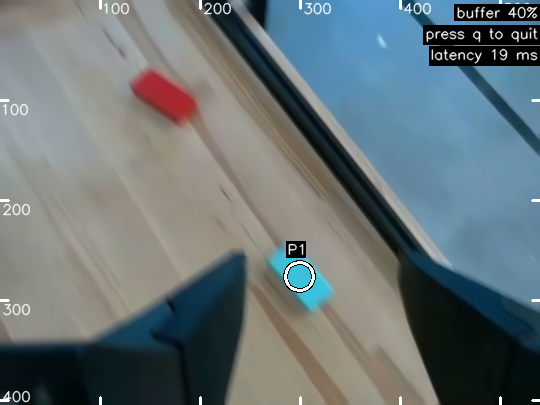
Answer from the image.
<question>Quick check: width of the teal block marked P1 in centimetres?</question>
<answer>3.1 cm</answer>
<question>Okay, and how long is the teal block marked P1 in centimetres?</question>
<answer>6.2 cm</answer>
